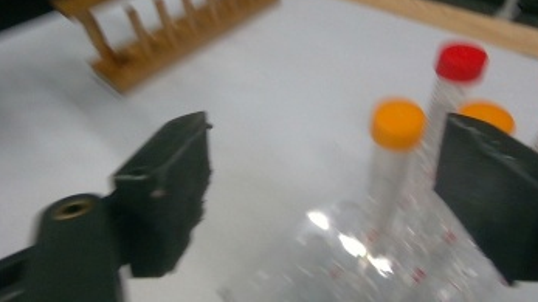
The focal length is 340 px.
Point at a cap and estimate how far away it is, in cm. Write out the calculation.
Pixel: (397, 118)
Endpoints: (372, 118), (422, 130)
Size in the image = sqrt((422 - 372)^2 + (130 - 118)^2) = 51 px
Physical size: about 1.9 cm
Depth = focal length * physical size / size in the image = 340 * 1.9 / 51 = 12.7 cm
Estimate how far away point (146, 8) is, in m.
0.48
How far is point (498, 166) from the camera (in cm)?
7.3
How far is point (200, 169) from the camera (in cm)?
8.3
